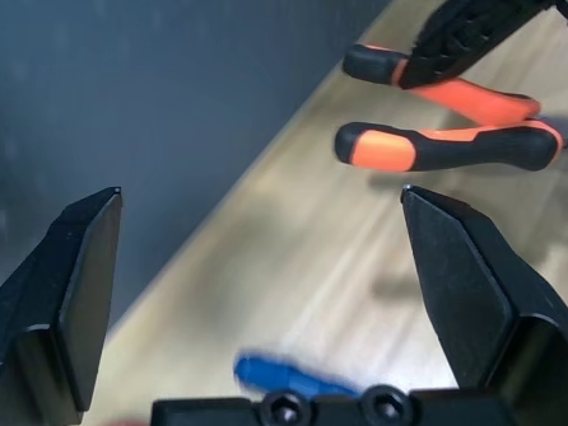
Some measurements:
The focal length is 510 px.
The distance from the camera to pixel (324, 159) comes out to 0.366 m.
Between pixel (329, 122) and pixel (278, 384), the more distant from the lens is pixel (329, 122).
The z-distance from the camera to pixel (287, 374) is 0.269 m.
The picture puts pixel (437, 118) at a depth of 0.359 m.
The distance from the camera to pixel (466, 174) is 0.324 m.
From pixel (287, 374) to pixel (437, 118) it is 0.206 m.
The distance separating pixel (278, 384) and pixel (329, 122) is roughly 0.201 m.
